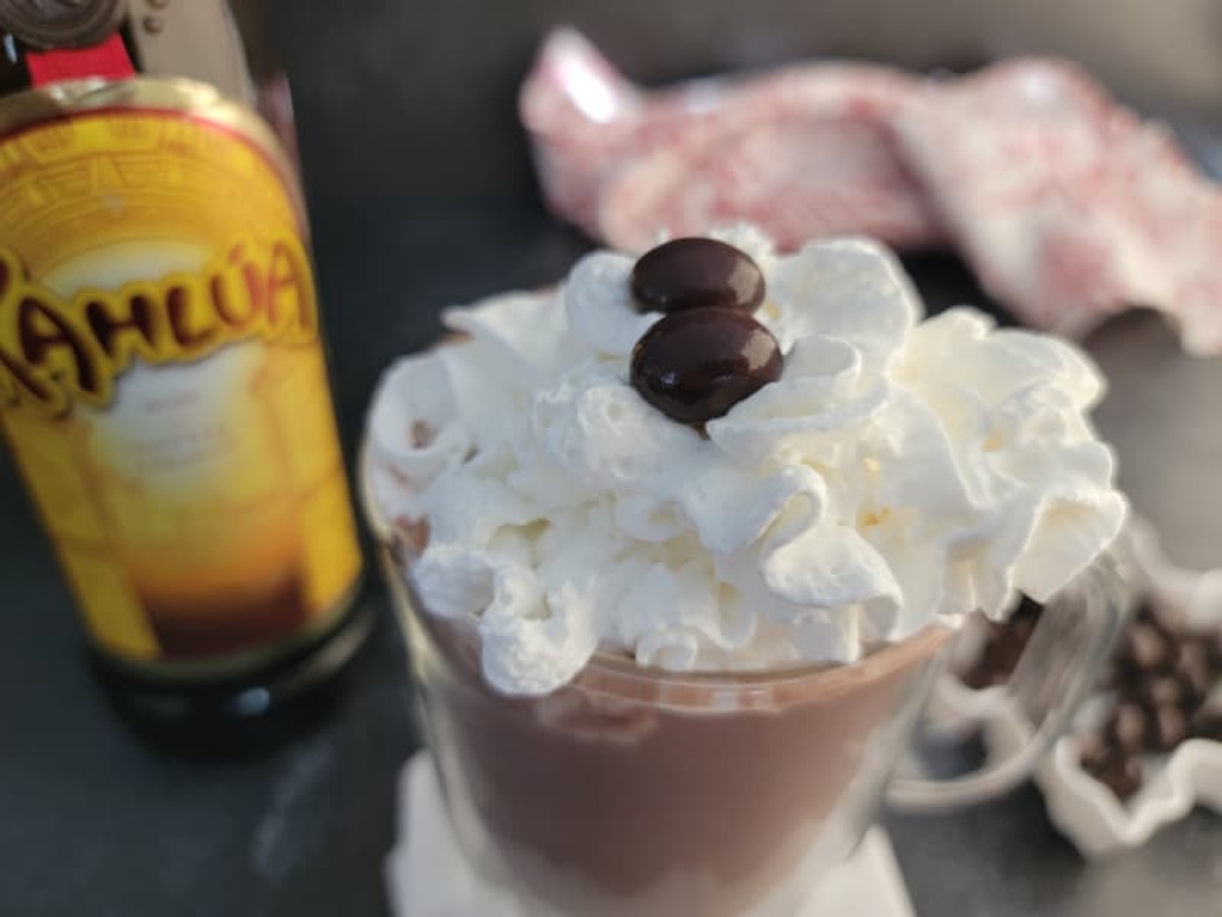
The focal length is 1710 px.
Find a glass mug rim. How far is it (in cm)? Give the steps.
Location: (689, 682)
Edge pixels: (400, 613), (946, 650)
Apparent size = sqrt((946 - 400)**2 + (650 - 613)**2) = 547 px
True size ~ 6.8 cm
Depth = focal length * true size / apparent size = 1710 * 6.8 / 547 = 21.3 cm
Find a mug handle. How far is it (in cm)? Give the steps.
Location: (1040, 686)
Edge pixels: (946, 809), (1123, 580)
Apparent size = sqrt((1123 - 946)**2 + (809 - 580)**2) = 289 px
True size ~ 4.6 cm
Depth = focal length * true size / apparent size = 1710 * 4.6 / 289 = 27.2 cm
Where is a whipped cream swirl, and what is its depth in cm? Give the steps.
Location: (753, 497)
Edge pixels: (375, 491), (1108, 460)
Apparent size = sqrt((1108 - 375)**2 + (491 - 460)**2) = 734 px
True size ~ 9.2 cm
Depth = focal length * true size / apparent size = 1710 * 9.2 / 734 = 21.4 cm
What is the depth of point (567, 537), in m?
0.219
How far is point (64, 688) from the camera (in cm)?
32.1
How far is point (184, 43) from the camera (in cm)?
24.4
